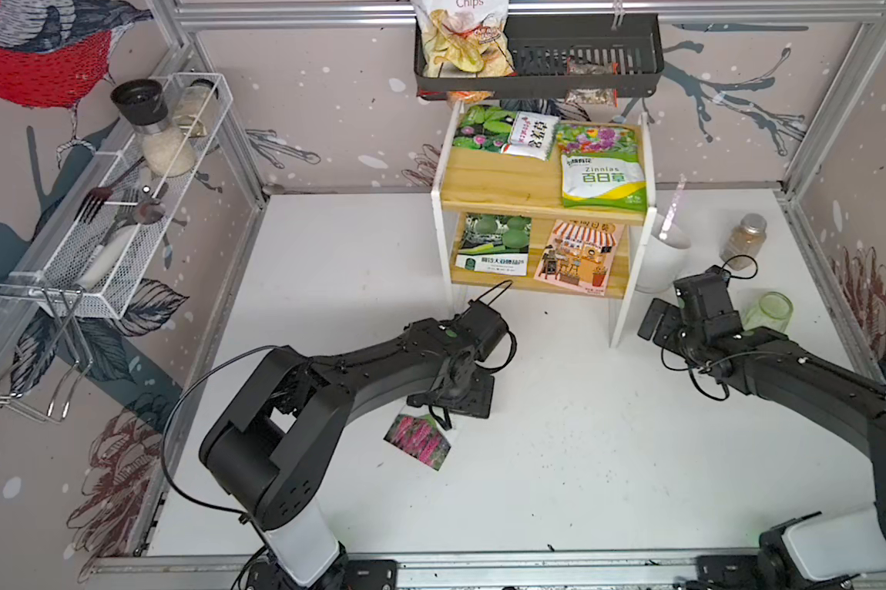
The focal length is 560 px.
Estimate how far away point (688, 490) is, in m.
0.84
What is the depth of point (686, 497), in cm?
83.0
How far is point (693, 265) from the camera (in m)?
1.10
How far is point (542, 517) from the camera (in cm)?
80.7
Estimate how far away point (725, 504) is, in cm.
82.0
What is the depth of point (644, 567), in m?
0.78
